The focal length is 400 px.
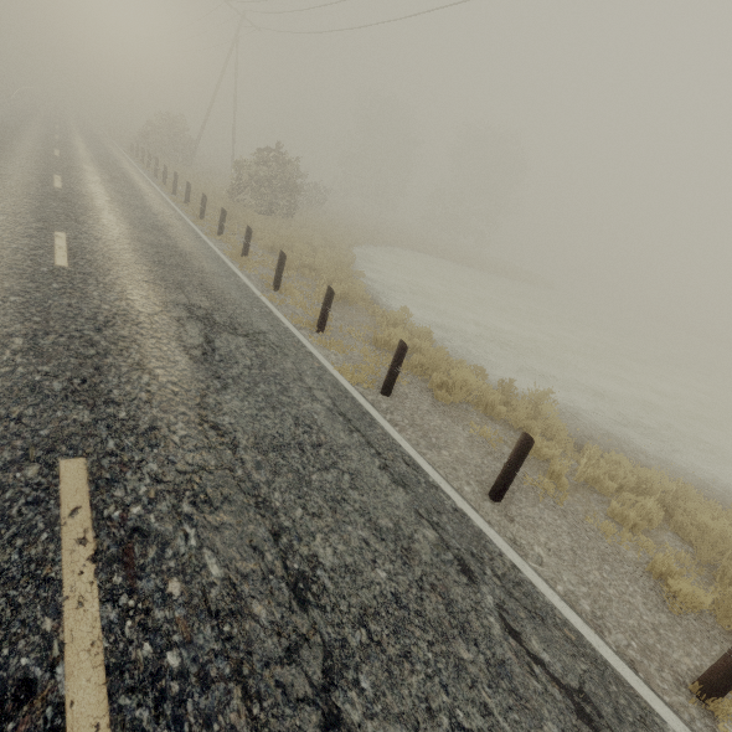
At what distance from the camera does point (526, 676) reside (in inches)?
116

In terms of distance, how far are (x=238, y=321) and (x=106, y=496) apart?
454 centimetres

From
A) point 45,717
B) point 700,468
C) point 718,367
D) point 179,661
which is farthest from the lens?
point 718,367

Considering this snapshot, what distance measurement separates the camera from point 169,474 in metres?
3.60

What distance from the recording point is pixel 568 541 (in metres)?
4.89

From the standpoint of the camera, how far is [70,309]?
225 inches

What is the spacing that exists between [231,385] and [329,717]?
3792 millimetres

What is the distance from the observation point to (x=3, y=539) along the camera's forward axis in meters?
2.69

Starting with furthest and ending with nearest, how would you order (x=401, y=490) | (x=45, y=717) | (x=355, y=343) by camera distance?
(x=355, y=343) → (x=401, y=490) → (x=45, y=717)

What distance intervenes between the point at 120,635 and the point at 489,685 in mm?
2467

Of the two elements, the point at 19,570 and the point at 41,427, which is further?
the point at 41,427

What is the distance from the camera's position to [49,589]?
2.50 m

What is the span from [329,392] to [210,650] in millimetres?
3859

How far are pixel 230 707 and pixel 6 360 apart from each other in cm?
420

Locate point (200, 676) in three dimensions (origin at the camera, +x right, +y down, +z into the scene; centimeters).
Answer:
(-96, 181, 233)

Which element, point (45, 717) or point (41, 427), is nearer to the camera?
point (45, 717)

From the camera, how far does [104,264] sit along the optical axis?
7.68m

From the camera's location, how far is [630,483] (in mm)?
6429

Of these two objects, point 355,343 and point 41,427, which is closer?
point 41,427

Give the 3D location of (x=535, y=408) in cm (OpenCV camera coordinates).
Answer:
(365, 92, 843)

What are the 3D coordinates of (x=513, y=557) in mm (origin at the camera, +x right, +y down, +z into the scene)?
(1547, 2010, 4119)

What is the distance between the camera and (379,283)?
1708cm
